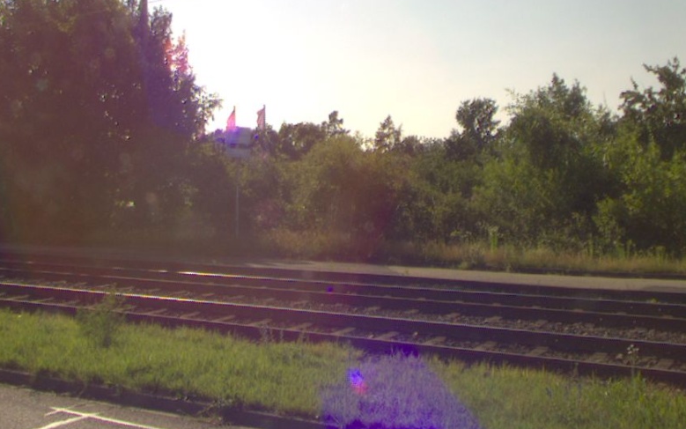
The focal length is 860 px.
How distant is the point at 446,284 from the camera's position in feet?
52.1

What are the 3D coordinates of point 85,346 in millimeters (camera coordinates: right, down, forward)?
(-2489, 1223, 8203)

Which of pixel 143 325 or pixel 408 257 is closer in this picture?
pixel 143 325

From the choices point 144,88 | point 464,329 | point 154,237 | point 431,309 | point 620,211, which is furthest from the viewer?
point 144,88

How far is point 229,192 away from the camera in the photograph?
27.7 m

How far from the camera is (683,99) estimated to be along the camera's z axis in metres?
37.9

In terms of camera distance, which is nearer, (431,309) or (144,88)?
(431,309)

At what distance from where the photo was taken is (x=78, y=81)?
3036 cm

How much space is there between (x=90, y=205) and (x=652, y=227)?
1939 centimetres

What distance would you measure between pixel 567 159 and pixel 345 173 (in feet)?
20.7

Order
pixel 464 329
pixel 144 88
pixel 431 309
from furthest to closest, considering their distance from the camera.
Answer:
pixel 144 88 → pixel 431 309 → pixel 464 329

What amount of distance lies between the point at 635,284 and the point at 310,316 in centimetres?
787

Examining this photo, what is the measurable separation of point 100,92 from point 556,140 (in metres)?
16.3

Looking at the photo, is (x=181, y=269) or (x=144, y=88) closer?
(x=181, y=269)

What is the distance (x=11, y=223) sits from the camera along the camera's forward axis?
111ft

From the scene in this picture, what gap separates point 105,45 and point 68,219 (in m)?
7.00

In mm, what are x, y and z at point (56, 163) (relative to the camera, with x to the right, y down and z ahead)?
(-10695, -1839, 31453)

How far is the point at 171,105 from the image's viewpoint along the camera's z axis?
29.2m

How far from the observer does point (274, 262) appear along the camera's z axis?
22.2m

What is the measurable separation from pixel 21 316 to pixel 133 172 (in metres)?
20.0

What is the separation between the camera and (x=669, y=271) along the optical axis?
1948cm

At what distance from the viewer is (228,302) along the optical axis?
45.7ft

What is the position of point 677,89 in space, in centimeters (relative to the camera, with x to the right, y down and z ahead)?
(1459, -528, 3906)
